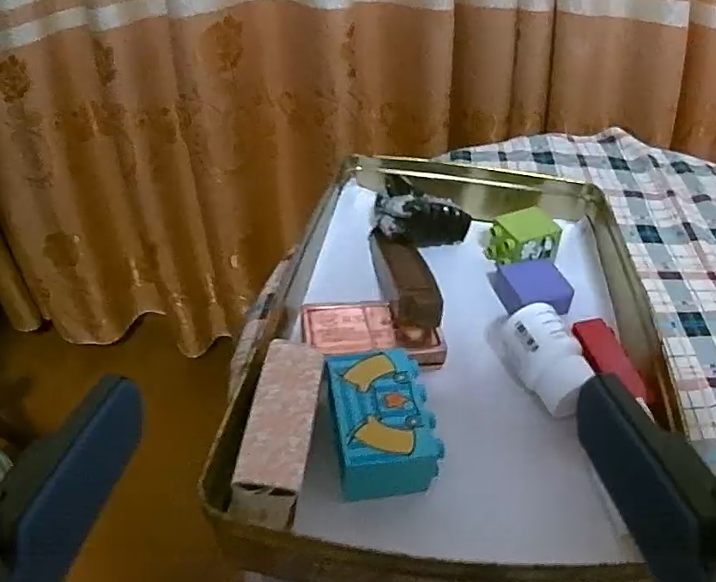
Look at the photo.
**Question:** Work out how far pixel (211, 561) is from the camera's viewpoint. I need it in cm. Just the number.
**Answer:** 75.9

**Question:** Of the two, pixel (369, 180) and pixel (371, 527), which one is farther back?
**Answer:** pixel (369, 180)

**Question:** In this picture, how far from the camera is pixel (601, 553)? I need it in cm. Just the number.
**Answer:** 19.4

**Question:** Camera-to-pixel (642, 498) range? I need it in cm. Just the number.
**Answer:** 7.8

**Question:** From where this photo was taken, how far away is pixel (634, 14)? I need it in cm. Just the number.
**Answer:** 53.1

